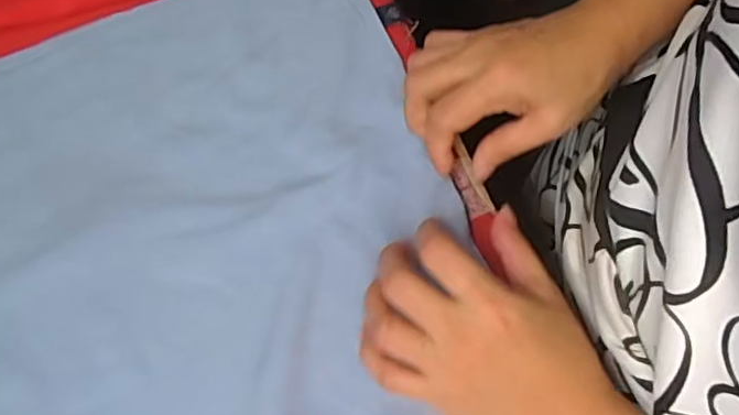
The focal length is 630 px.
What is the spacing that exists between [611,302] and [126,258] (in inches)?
10.75

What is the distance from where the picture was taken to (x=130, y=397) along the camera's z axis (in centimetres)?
35.8

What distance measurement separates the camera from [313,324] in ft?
1.22

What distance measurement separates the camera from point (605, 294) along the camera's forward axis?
0.32 meters

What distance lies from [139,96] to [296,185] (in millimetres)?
118

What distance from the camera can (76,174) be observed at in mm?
386

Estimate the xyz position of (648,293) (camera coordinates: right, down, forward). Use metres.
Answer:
(0.113, 0.035, 0.262)

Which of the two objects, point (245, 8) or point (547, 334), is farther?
point (245, 8)

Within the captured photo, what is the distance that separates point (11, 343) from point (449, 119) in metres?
0.28

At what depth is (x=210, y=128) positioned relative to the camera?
0.40 metres

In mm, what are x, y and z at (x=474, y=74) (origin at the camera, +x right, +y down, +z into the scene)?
(57, -73, 343)

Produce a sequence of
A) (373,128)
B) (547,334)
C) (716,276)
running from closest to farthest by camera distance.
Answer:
1. (716,276)
2. (547,334)
3. (373,128)

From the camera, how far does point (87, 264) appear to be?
1.237ft

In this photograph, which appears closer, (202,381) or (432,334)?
(432,334)

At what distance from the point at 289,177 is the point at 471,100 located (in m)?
0.12

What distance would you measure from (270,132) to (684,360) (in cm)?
26.0

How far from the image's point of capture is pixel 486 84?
1.095 ft

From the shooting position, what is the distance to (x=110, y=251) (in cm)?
37.9

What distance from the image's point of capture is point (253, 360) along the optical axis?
1.200ft

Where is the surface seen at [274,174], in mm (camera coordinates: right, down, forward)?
(-59, -21, 391)

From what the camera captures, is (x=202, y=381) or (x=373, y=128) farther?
(x=373, y=128)

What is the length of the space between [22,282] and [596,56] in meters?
0.35

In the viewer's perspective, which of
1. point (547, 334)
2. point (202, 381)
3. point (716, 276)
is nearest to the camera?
point (716, 276)
